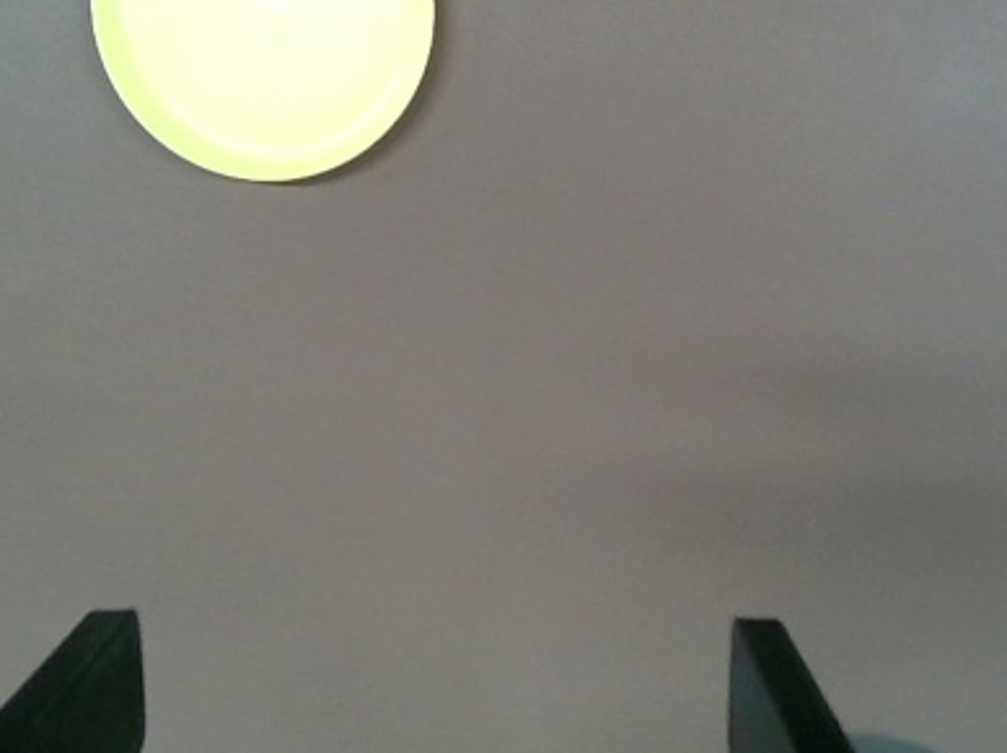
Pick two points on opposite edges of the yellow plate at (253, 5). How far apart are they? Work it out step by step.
Actual span ≈ 18.6 cm
Edges: (91, 5), (433, 5)
Apparent span = 433 - 91 = 342 px
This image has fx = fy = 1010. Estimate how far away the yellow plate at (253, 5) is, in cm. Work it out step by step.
Depth = focal length × actual span / apparent span = 1010 × 18.6 / 342 = 54.9 cm
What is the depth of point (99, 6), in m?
0.543
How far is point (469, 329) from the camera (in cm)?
59.3
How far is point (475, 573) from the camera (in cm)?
62.2
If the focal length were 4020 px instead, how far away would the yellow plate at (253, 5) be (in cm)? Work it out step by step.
Depth = focal length × actual span / apparent span = 4020 × 18.6 / 342 = 218.6 cm
